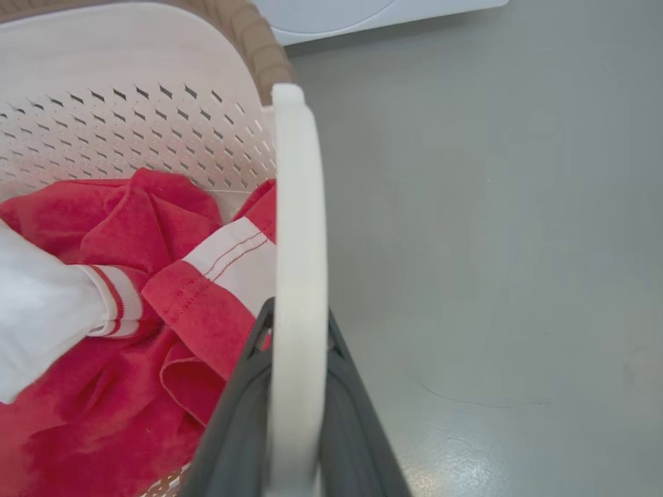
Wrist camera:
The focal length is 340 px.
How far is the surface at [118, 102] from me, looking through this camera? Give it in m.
0.14
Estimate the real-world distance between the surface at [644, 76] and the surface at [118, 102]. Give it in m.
0.29
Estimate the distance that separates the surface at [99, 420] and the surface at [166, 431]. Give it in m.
0.03
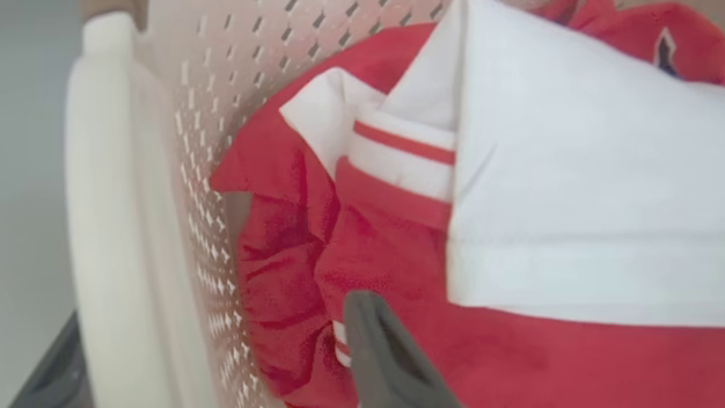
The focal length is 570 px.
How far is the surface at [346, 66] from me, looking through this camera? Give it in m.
0.18
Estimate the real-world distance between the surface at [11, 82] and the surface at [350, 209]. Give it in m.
0.15
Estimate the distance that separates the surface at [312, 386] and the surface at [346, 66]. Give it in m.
0.10
